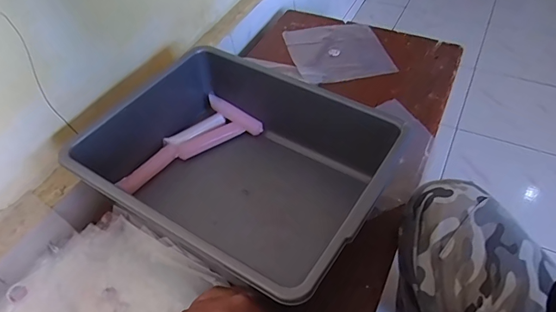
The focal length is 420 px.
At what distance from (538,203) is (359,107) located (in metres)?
0.767

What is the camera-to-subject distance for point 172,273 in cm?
55.6

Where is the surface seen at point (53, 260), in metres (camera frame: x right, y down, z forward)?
(-0.300, 0.140, 0.562)

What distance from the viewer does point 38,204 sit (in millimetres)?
591

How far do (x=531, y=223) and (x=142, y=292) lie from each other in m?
1.002

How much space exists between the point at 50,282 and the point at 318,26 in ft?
2.340

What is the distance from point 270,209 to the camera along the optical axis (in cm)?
62.0

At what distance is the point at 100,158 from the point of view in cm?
60.9

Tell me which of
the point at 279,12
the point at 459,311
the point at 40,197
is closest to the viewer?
the point at 459,311

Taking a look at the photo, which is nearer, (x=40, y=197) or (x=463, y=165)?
(x=40, y=197)

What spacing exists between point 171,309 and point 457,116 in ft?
3.095

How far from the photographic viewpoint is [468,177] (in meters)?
1.123

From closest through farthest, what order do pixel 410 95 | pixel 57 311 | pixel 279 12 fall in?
pixel 57 311 < pixel 410 95 < pixel 279 12

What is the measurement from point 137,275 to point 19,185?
8.47 inches

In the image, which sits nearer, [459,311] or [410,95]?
[459,311]

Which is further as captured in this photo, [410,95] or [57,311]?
[410,95]

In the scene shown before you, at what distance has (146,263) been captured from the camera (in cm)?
56.3

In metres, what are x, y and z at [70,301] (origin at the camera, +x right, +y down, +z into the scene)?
(-0.262, 0.184, 0.530)

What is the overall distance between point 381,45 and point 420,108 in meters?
0.188

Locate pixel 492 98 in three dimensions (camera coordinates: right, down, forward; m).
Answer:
(0.615, -0.165, 1.205)

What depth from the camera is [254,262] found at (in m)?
0.580

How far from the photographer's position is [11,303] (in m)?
0.524

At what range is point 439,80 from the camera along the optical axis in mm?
806
